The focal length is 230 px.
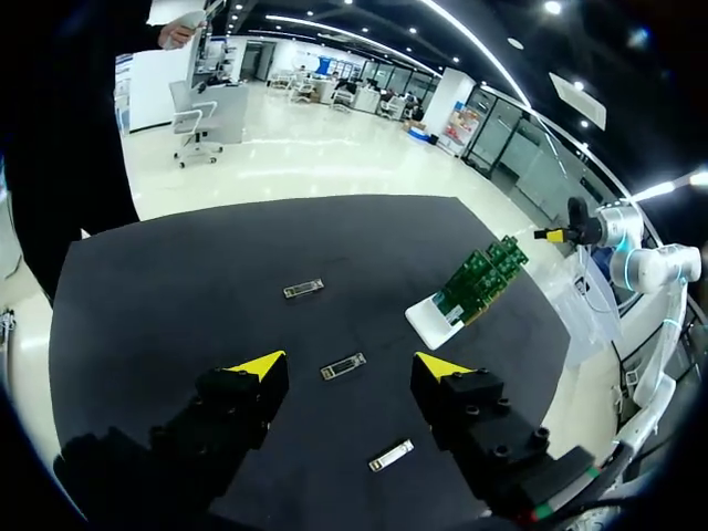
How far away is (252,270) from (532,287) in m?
0.800

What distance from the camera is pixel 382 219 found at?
1.726ft

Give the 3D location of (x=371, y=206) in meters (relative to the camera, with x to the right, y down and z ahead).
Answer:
(0.035, -0.153, 0.549)

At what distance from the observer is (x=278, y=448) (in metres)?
0.182

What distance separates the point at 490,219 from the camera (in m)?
3.023

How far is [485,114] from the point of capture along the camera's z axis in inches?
171.12

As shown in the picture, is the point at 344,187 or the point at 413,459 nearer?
the point at 413,459

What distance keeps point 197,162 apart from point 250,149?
67.2 cm

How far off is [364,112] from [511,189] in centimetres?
428.2

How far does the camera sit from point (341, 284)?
1.186 ft

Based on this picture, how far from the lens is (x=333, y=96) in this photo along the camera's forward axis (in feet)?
15.479

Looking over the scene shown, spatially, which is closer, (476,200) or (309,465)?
(309,465)

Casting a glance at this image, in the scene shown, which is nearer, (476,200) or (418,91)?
(476,200)

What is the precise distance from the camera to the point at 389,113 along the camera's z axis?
5.507 m

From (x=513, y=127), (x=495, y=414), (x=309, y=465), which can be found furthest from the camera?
(x=513, y=127)

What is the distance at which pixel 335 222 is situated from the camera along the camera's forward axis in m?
0.459

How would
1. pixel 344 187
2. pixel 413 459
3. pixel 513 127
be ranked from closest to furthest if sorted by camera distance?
pixel 413 459 → pixel 344 187 → pixel 513 127

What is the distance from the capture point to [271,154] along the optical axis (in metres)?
2.316

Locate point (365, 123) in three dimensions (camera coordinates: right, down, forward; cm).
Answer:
(20.9, -336.8, 461.0)

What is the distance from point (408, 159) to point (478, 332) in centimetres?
388.9

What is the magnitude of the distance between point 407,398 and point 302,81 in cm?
634.3

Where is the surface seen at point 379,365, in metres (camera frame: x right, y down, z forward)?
(0.031, 0.128, 0.291)

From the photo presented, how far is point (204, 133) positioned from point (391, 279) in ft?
9.385
